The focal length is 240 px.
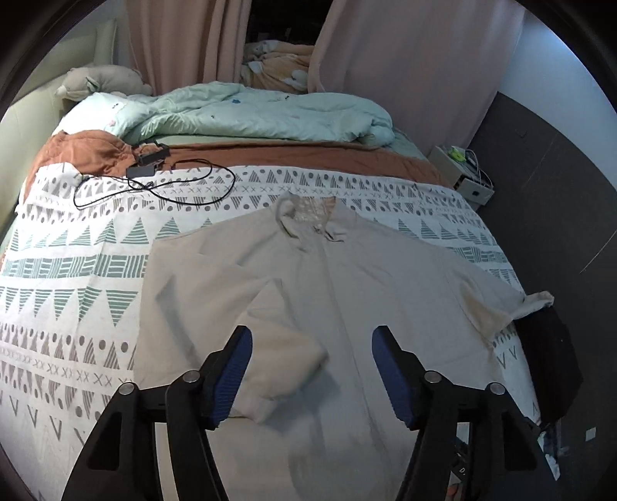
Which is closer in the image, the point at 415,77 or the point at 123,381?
the point at 123,381

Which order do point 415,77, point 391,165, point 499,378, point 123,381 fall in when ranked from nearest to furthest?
point 123,381, point 499,378, point 391,165, point 415,77

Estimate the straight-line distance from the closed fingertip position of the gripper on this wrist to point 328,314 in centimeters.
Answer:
26.7

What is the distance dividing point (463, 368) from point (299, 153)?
759 mm

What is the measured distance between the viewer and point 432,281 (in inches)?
19.89

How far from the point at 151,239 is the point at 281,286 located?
29.1cm

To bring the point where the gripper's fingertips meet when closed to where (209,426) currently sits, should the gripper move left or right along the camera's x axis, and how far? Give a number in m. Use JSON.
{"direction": "left", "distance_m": 0.033}

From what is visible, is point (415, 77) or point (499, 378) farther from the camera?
point (415, 77)

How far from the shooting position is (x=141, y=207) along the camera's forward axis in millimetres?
435

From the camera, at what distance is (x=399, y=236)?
1.887 ft

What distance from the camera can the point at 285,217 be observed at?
48.8 cm

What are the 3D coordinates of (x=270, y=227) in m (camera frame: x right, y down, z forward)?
(-0.081, -0.083, 0.476)

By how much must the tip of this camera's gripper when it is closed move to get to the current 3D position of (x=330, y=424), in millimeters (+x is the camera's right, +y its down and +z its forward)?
(29, 184, 147)

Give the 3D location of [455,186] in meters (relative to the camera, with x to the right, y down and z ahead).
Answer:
(0.965, -0.542, 1.296)

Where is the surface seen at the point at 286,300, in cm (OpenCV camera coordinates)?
(-3.8, 5.2, 38.1)

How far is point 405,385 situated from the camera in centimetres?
7.3

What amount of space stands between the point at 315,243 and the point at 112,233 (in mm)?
455

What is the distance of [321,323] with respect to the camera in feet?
1.239

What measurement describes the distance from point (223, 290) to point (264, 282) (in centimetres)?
7.1

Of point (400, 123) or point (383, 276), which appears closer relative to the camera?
point (383, 276)

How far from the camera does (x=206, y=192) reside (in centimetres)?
51.9

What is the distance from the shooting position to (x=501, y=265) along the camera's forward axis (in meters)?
0.649

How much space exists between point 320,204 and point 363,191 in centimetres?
16.8

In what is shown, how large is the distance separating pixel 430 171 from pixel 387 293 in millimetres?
818

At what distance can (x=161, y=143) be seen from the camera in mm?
592

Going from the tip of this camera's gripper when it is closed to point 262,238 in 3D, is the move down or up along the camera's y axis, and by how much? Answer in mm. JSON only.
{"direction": "up", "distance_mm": 93}

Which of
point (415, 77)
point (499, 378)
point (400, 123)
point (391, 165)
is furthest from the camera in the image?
point (400, 123)
